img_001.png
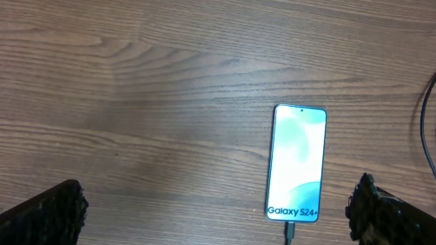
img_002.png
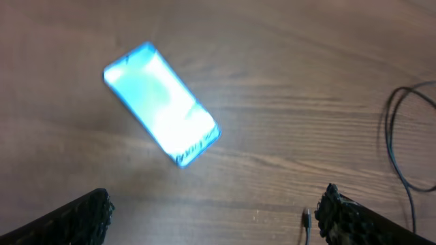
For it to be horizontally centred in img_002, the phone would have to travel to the right.
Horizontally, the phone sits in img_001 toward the right.
